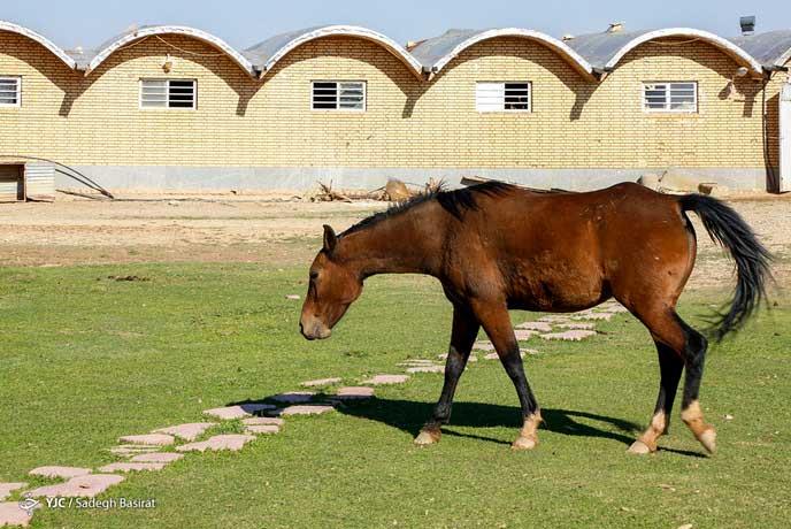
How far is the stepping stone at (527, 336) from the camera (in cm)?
1456.2
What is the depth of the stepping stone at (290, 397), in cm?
1104.7
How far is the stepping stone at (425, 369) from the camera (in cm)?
1245.3
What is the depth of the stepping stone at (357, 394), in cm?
1116.8
